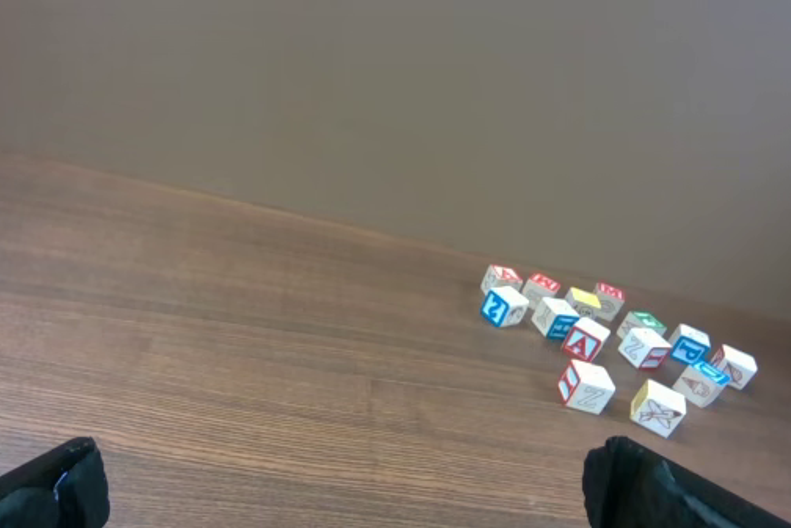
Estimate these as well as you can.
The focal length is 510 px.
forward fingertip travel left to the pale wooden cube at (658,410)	10.2 inches
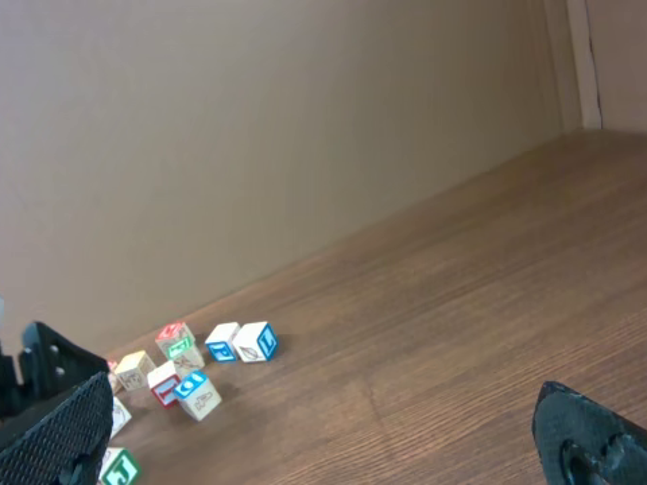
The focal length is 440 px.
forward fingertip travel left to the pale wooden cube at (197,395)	9.5 inches
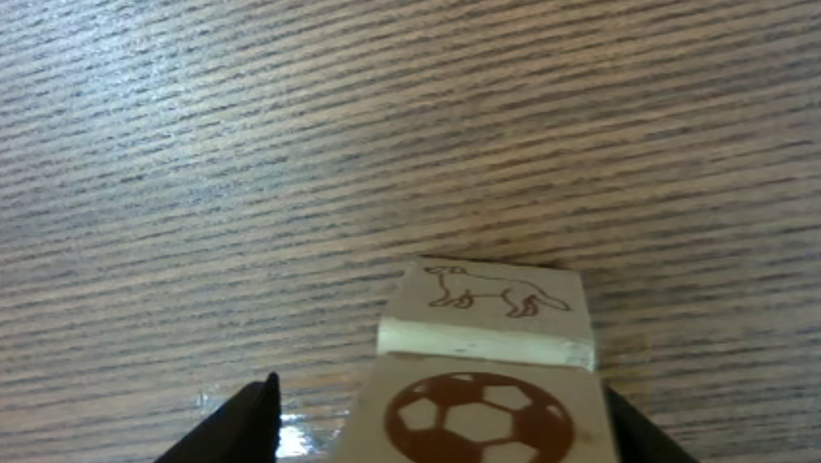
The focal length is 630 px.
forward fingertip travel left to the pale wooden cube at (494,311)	0.2 inches
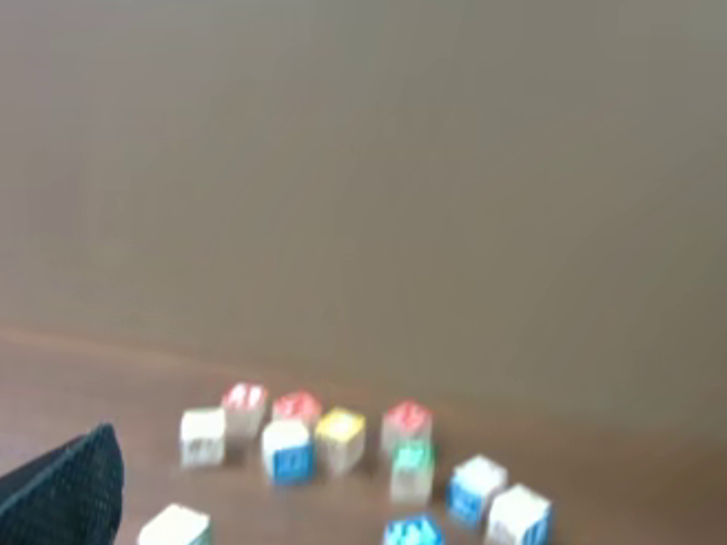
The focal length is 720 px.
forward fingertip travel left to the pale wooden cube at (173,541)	9.2 inches
